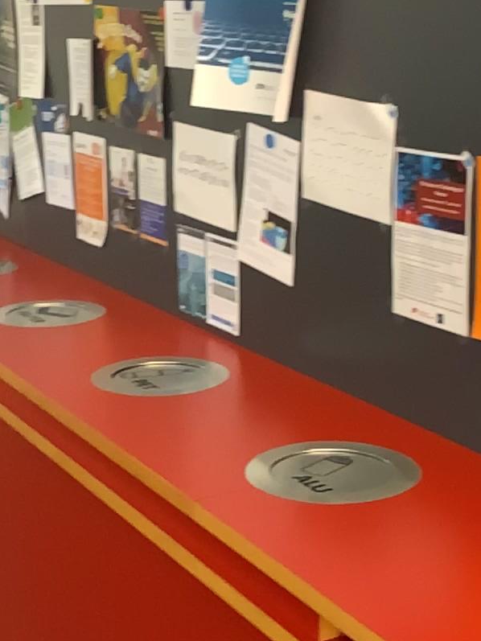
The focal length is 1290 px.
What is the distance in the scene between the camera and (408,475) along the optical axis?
2.04 m

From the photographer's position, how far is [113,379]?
2538 millimetres

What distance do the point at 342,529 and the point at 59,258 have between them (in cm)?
194

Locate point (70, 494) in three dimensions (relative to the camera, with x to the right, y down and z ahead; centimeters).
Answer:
(-31, 32, 240)

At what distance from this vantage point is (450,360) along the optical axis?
7.01 feet

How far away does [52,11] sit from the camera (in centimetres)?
351

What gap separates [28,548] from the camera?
2.68 metres

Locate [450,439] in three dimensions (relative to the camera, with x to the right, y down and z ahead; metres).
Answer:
(0.35, 0.20, 2.15)

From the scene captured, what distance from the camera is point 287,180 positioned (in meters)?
2.52

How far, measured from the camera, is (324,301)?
2.46 m

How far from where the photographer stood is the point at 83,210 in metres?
3.44

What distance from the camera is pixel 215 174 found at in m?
2.78

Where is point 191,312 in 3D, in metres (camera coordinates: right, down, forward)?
(-0.11, -0.02, 2.95)
